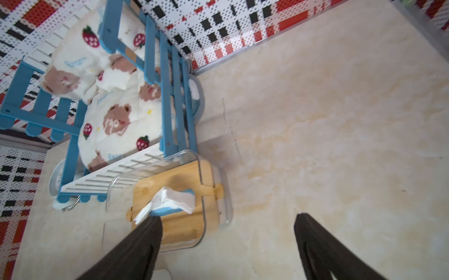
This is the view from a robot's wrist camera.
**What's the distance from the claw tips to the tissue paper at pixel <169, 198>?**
Approximately 16.2 cm.

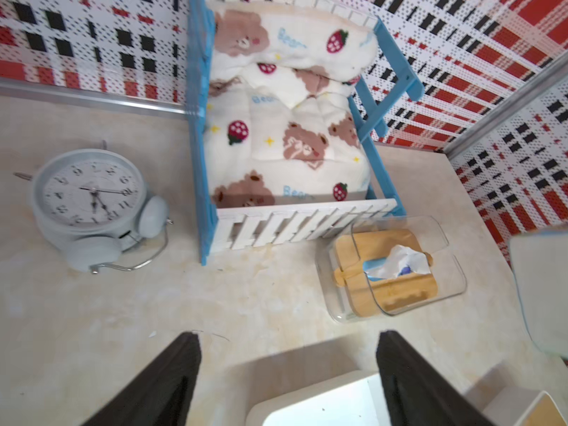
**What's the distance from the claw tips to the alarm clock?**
Approximately 27.3 cm.

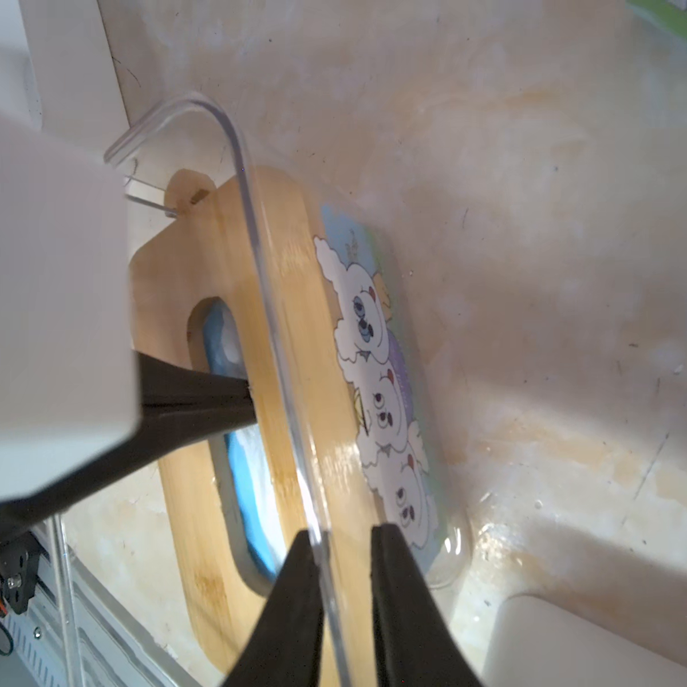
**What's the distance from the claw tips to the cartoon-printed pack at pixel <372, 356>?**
Approximately 6.8 cm.

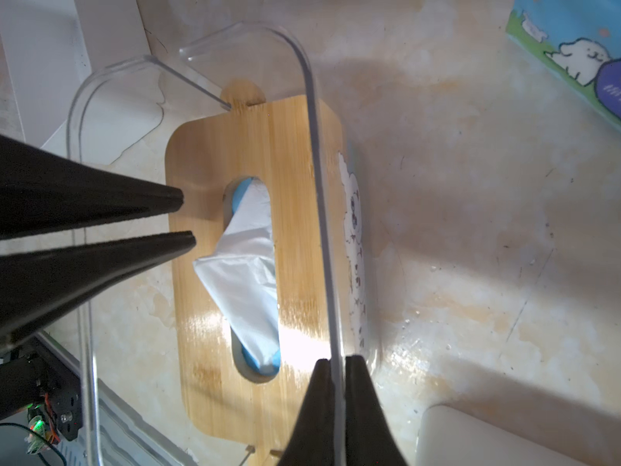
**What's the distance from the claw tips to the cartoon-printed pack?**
Approximately 15.6 cm.

